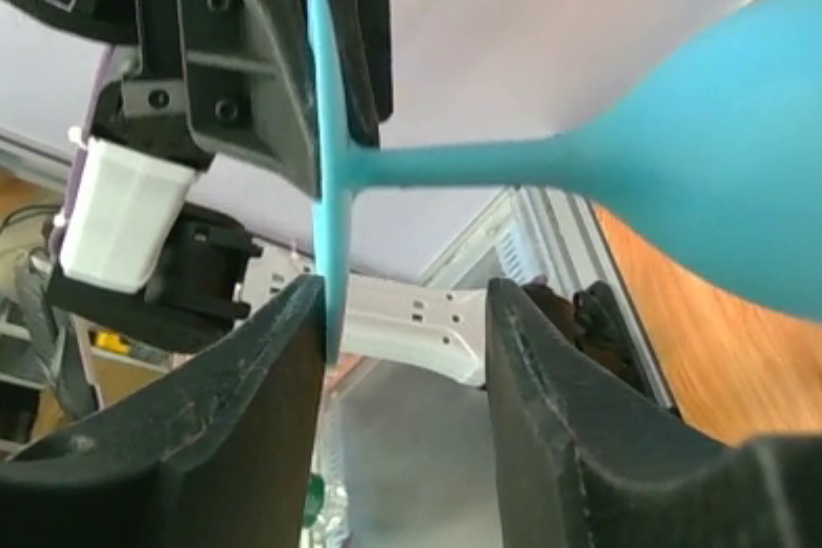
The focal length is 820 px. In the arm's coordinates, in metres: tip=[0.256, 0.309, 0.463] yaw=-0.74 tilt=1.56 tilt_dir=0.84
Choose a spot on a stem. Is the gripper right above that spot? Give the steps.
Stem: at (467, 160)
Going straight down, the gripper lands: right of the picture
Offset right in the picture ≈ 0.013 m, ignoring height (the point only appears left of the landing spot because of the viewpoint)
Offset up in the picture ≈ 0.028 m
Picture right, in the arm's axes = (cos(yaw), sin(yaw)) = (cos(-0.74), sin(-0.74)) = (0.738, -0.674)
Picture up, in the arm's axes = (-sin(yaw), cos(yaw)) = (0.674, 0.738)
Move = offset right × picture right + offset up × picture up = 0.013 × (0.738, -0.674) + 0.028 × (0.674, 0.738) = (0.028, 0.012) m
Goal = tip + move = (0.256, 0.309) + (0.028, 0.012) = (0.284, 0.321) m
Distance to move = √(0.028² + 0.012²) = 0.030 m
Lined up (within 0.02 m)? 0.030 ≥ 0.02, so no
